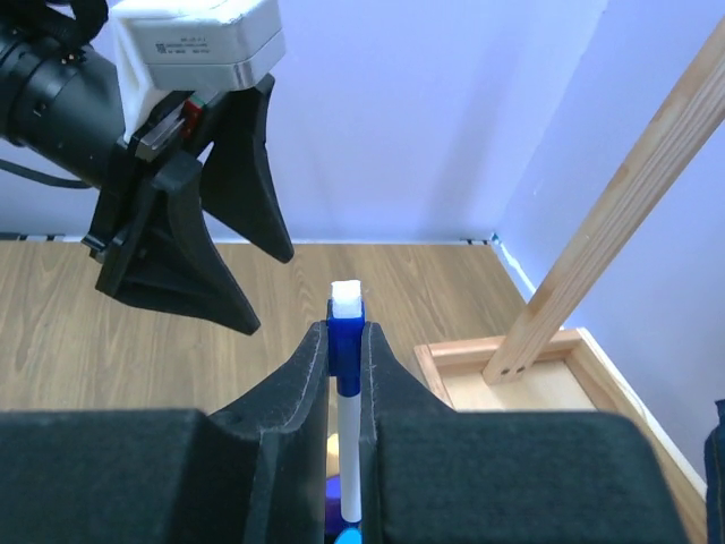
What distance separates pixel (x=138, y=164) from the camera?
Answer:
~0.187 m.
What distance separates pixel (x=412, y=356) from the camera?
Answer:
~0.473 m.
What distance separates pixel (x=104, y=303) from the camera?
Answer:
~0.490 m.
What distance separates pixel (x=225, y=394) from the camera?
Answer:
~0.442 m.
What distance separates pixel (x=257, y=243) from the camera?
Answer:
~0.302 m.
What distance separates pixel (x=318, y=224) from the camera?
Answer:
~0.677 m.
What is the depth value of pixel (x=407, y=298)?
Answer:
~0.596 m.
